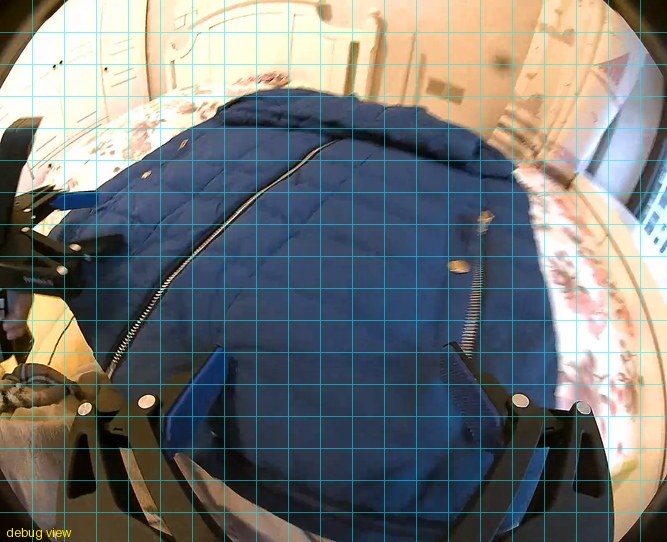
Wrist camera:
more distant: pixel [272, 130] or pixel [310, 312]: pixel [272, 130]
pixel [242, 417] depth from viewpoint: 9.7 centimetres
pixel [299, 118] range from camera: 31.3 centimetres
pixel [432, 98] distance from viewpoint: 93.5 centimetres
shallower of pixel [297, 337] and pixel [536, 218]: pixel [297, 337]
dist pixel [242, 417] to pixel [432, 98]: 132.4 centimetres
